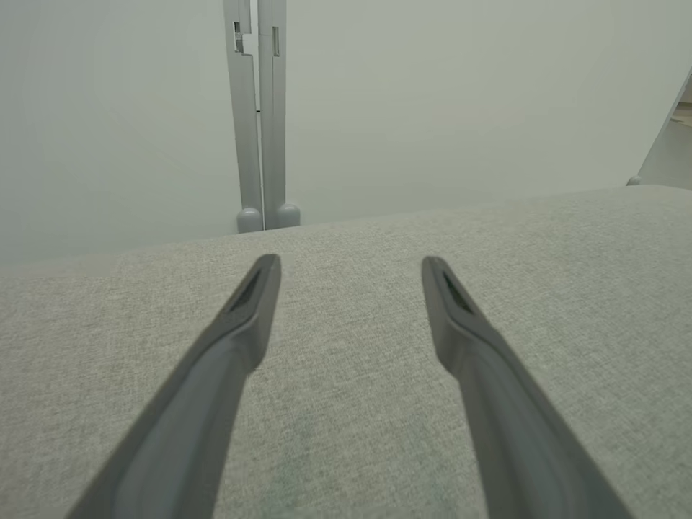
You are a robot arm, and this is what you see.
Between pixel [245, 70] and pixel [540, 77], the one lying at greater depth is pixel [540, 77].
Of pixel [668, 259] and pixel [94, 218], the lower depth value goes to pixel [668, 259].
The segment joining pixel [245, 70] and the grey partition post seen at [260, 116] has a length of 64 mm.
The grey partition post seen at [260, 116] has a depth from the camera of 510 mm.
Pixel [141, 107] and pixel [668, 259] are 599 mm apart.
